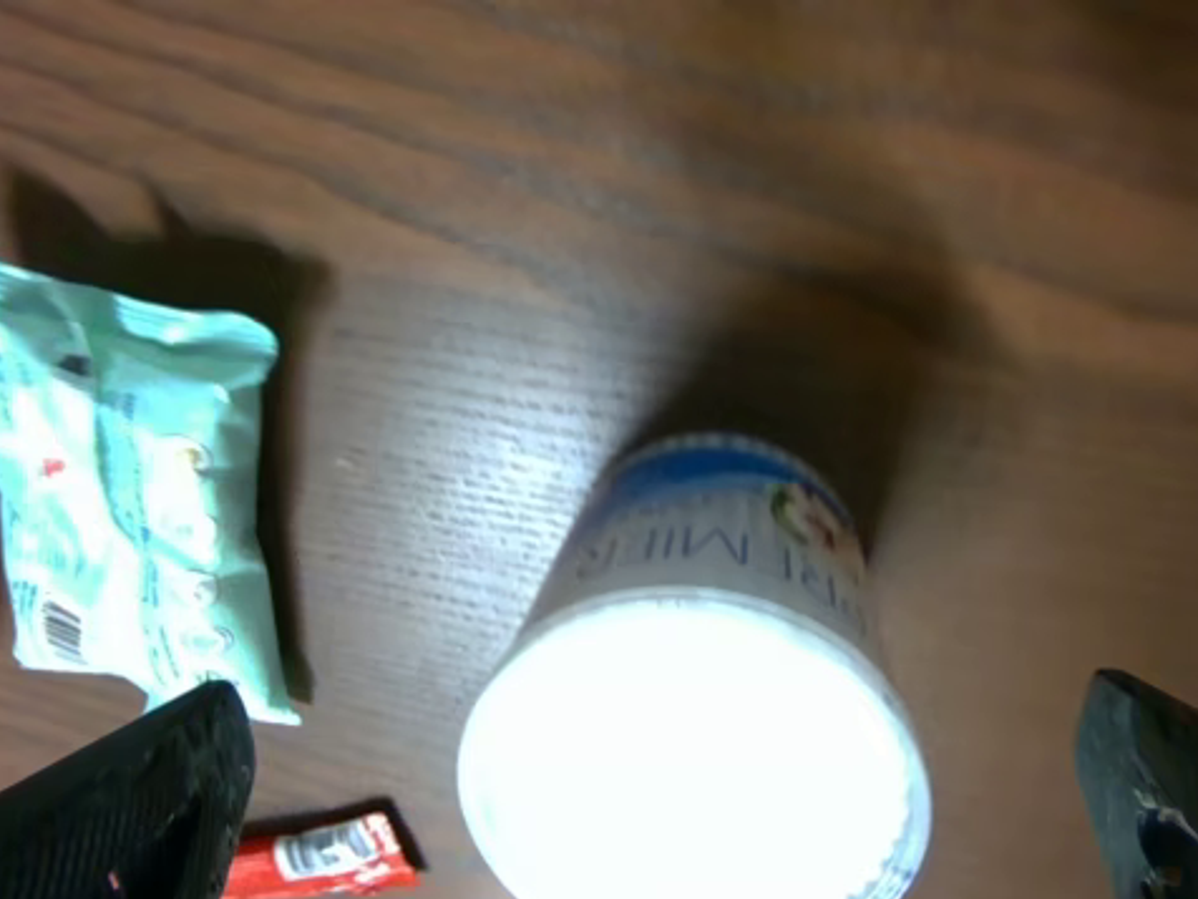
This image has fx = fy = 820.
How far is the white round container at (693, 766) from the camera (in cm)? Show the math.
True span: about 6.1 cm
Edge pixels: (499, 671), (879, 671)
Apparent span = 879 - 499 = 380 px
Depth = focal length * true span / apparent span = 820 * 6.1 / 380 = 13.2 cm
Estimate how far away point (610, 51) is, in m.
0.170
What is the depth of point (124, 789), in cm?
7.3
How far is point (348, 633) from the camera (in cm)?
23.7
